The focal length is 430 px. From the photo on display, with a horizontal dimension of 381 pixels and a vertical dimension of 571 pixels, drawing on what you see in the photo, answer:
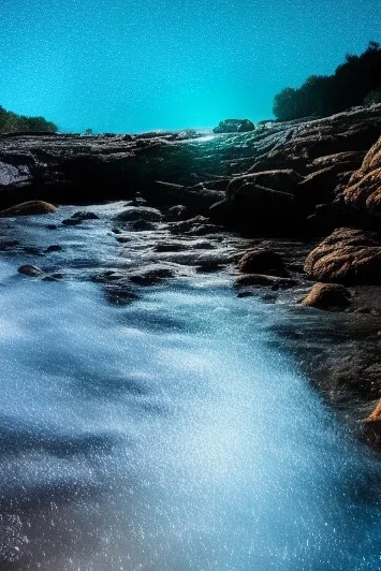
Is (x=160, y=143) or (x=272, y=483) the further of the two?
(x=160, y=143)

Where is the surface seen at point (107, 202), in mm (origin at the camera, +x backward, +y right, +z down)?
(-14212, -2782, -2806)

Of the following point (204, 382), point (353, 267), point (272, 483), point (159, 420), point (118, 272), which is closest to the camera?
point (272, 483)

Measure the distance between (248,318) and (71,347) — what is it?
2.01m

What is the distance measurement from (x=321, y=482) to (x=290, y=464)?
22cm

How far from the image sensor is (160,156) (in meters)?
14.8

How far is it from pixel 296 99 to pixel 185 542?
124 feet

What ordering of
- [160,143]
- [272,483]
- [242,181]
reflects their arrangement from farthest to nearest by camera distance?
[160,143] > [242,181] > [272,483]

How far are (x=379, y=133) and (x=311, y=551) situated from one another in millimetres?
10029

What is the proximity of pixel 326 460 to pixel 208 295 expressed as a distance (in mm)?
3320

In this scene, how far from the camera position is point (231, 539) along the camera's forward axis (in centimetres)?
214

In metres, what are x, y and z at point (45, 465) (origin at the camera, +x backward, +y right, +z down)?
(-2.50, -0.83, 1.02)

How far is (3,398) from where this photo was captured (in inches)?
126

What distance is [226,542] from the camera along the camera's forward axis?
212cm

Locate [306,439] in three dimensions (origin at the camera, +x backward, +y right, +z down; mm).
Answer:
(-2933, 744, 990)

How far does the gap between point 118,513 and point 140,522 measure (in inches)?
4.7

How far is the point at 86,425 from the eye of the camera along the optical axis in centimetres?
297

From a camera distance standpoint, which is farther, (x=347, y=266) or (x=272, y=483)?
(x=347, y=266)

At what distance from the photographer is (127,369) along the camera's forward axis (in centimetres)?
392

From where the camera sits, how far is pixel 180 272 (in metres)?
6.95

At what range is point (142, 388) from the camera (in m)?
3.59

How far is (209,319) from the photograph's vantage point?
16.7 feet
